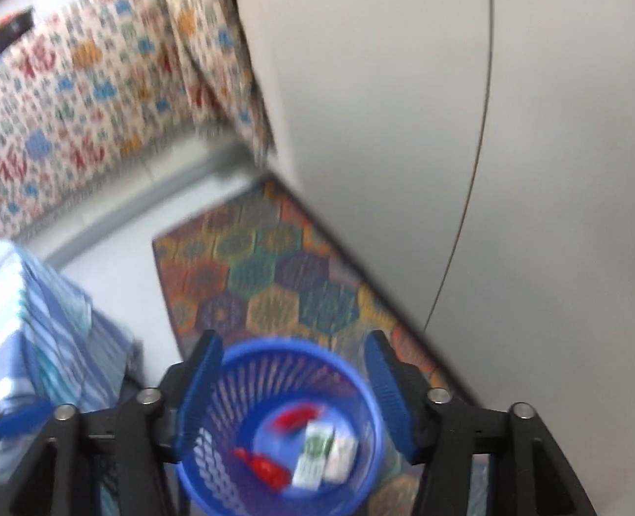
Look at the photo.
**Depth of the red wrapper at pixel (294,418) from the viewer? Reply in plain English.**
It's about 50.3 centimetres away.

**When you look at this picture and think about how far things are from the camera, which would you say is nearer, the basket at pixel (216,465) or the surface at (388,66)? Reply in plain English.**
The surface at (388,66) is nearer the lens.

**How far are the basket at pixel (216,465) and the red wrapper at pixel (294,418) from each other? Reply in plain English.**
Roughly 19.7 centimetres in a straight line.

